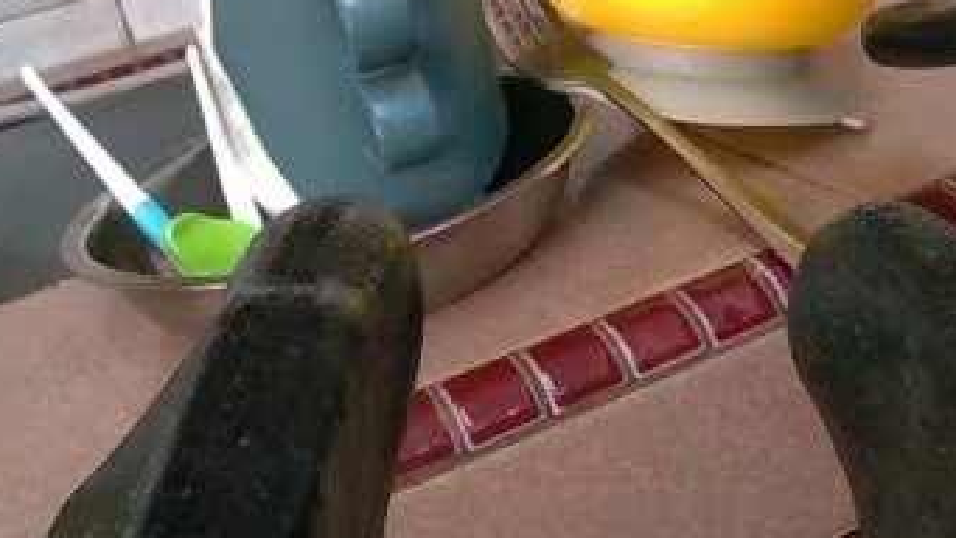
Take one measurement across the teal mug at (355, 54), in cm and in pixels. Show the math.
Real span ≈ 6.9 cm
Opposite edges: (229, 82), (484, 26)
Span in the image = √((484 − 229)² + (82 − 26)²) = 261 px
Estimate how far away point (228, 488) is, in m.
0.06
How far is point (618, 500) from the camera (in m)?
0.25
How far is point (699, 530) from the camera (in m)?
0.26
